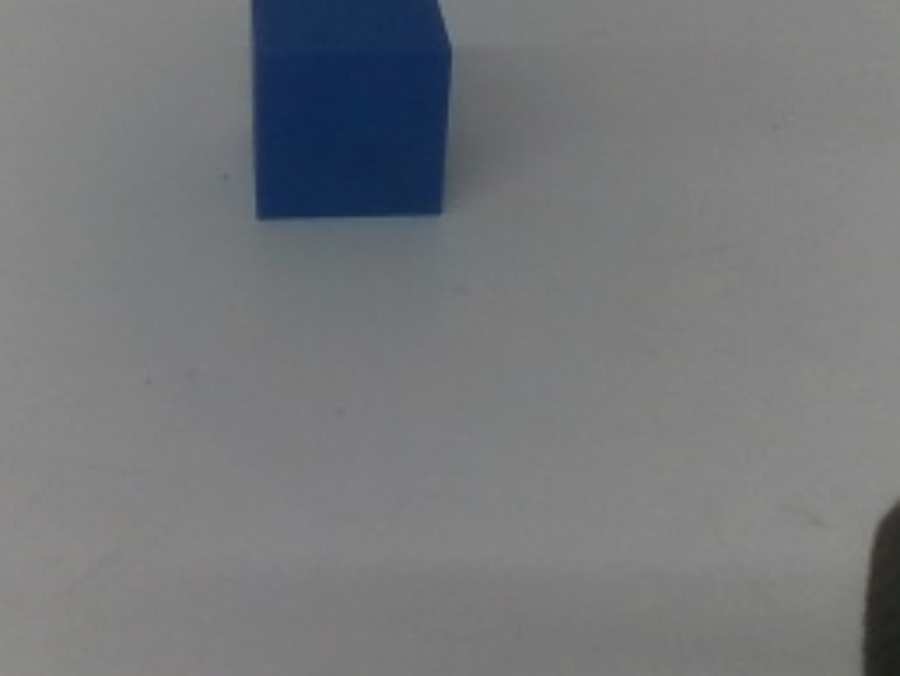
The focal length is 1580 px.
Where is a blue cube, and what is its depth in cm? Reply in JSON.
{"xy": [351, 92], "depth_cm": 40.9}
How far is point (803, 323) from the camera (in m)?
0.398
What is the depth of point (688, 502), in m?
0.345
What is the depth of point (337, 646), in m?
0.310
